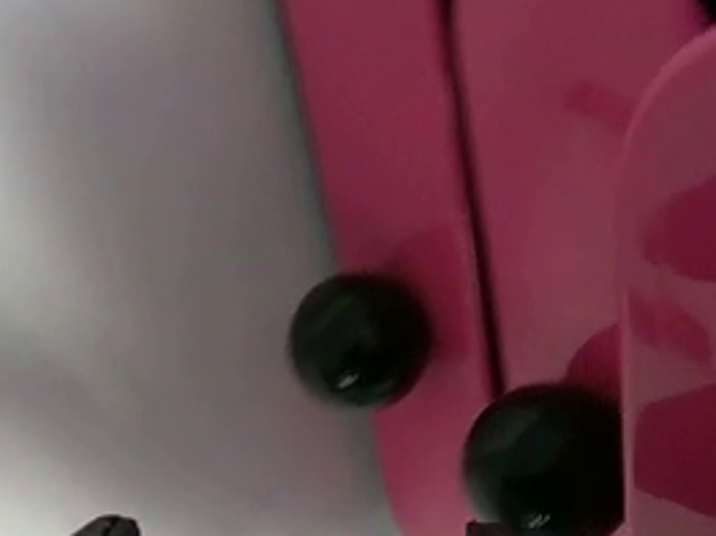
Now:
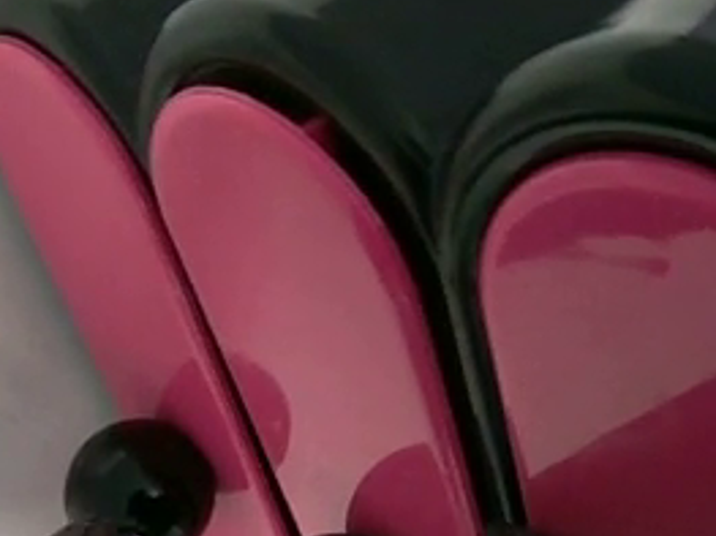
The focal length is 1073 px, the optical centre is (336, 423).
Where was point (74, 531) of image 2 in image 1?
on the gripper
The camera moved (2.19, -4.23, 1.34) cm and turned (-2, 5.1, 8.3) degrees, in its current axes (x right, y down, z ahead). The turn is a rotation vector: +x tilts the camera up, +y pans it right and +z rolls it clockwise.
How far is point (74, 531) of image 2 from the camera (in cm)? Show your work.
Same point in image 1: it moves with the camera, so can't triangulate
Estimated depth ≈ 13.9 cm
